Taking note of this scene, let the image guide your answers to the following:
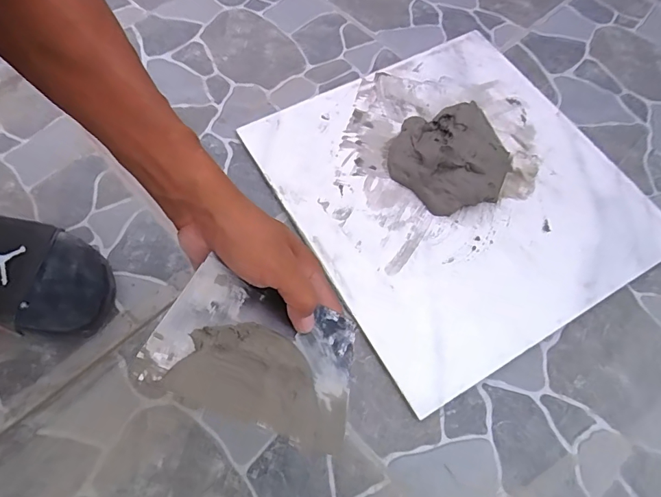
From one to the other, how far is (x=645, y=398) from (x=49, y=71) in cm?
56.9

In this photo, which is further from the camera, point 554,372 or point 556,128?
point 556,128

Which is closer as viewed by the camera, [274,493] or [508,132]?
[274,493]

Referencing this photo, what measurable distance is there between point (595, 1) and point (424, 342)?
65.4cm

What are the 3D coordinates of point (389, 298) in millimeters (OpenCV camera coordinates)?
(62, 52, 453)

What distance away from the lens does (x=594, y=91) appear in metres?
0.612

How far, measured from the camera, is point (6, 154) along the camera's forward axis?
1.732ft

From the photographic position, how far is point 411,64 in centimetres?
60.1

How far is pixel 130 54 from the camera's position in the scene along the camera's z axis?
297 millimetres

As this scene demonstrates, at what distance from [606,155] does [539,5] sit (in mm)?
319

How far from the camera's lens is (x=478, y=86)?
59.1 cm

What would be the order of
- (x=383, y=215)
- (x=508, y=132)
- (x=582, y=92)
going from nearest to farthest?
(x=383, y=215) → (x=508, y=132) → (x=582, y=92)

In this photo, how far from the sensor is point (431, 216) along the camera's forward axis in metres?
0.497

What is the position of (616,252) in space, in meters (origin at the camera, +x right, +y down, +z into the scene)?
(0.318, 0.005, 0.485)

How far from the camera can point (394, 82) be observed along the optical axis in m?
0.588

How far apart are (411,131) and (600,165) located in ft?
0.785

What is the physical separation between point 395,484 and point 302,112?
16.95 inches

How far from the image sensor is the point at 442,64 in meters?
0.606

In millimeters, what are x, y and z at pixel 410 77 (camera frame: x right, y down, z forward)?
(108, -232, 591)

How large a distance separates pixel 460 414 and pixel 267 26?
567 mm

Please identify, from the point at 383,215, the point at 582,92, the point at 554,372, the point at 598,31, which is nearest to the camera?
the point at 554,372

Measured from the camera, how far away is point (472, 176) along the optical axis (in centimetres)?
48.8

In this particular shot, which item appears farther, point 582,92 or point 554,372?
point 582,92
